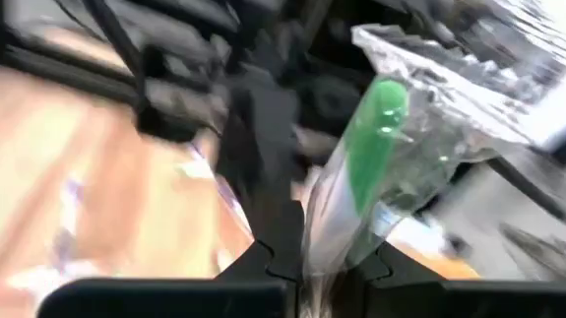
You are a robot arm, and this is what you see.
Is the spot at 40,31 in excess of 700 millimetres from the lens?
No
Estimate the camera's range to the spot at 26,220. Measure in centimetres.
Maybe 30.1 centimetres.
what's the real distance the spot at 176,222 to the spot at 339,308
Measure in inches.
Somewhere around 13.1 inches.
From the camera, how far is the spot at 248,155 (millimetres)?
Around 142 millimetres.
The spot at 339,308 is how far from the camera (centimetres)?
I'd estimate 7.7 centimetres.
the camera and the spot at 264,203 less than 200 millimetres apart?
Yes
